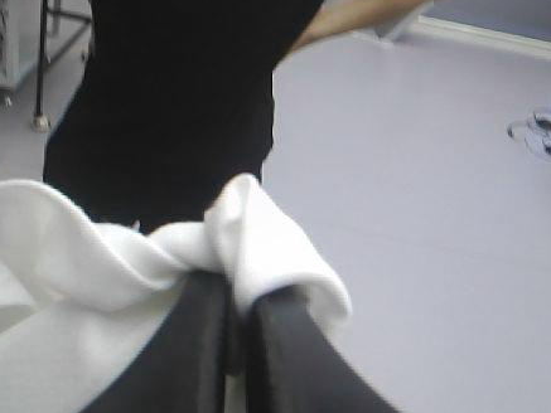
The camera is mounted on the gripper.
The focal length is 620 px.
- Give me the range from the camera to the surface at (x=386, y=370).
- 196.9cm
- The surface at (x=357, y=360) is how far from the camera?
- 197.3cm
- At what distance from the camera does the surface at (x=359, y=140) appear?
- 321.9cm
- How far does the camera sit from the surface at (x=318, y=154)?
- 302.4cm
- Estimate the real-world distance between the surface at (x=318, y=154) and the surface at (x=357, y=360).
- 127.3cm
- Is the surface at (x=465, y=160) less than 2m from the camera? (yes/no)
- no
